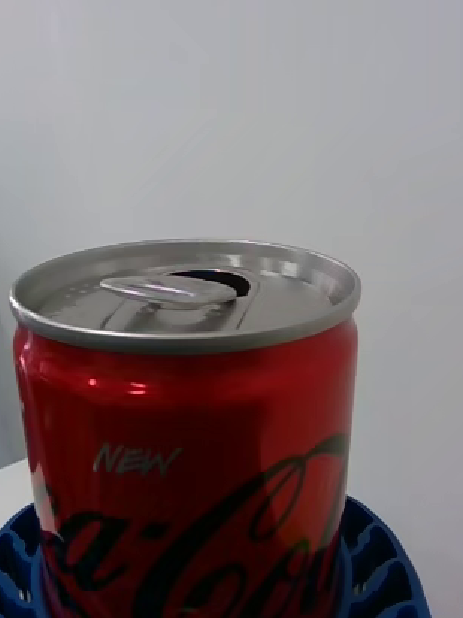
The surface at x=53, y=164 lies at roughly 782 millimeters from the camera.
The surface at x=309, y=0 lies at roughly 365 millimeters from the camera.
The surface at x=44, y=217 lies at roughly 865 millimeters from the camera.
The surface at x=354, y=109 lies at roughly 360 millimeters from the camera.
